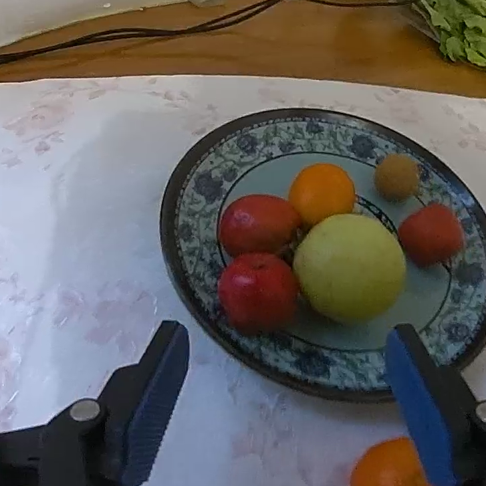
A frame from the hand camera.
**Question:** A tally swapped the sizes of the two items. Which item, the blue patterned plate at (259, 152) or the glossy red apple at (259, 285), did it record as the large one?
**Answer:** The glossy red apple.

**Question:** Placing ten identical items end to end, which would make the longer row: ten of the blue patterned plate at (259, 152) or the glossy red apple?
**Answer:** The blue patterned plate.

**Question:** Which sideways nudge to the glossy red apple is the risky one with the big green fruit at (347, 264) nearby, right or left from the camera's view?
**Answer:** Right.

